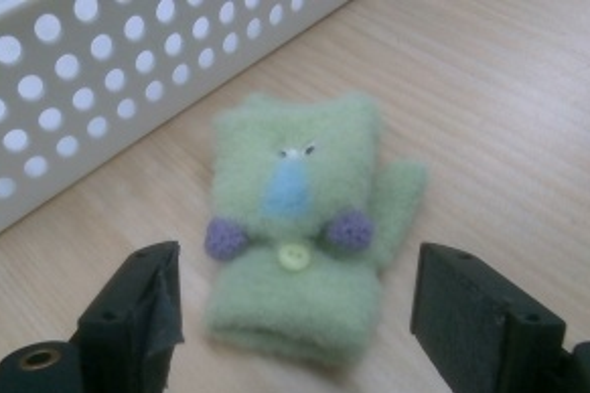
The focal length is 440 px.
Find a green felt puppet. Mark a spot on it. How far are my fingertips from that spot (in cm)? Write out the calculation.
Where the fingertips would meet: pixel (291, 268), depth ≈ 11.2 cm
Green felt puppet: pixel (305, 238), depth ≈ 15.5 cm
Ahead = object depth - fingertip depth = 15.5 - 11.2 = 4.3 cm
Right of the fingertips ≈ 0.8 cm
Down from the fingertips ≈ -0.8 cm
Straight-line distance = √(ahead² + right² + down²) = √(4.3² + 0.8² + (-0.8)²) = 4.4 cm
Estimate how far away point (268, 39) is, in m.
0.22
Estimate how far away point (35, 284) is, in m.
0.18
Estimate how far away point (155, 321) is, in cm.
8.3
